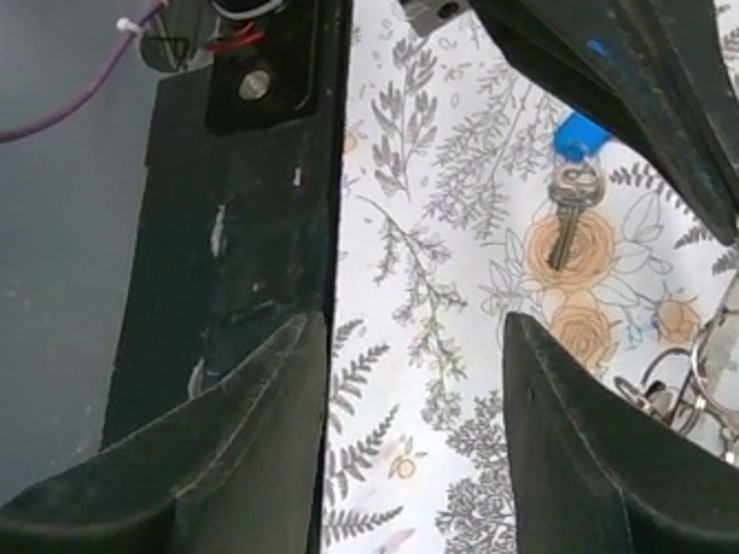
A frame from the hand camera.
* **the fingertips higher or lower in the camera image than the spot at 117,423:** Higher.
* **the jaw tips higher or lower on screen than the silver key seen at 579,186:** Lower.
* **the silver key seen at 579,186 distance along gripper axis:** 7.1 inches.
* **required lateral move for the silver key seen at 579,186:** Right.
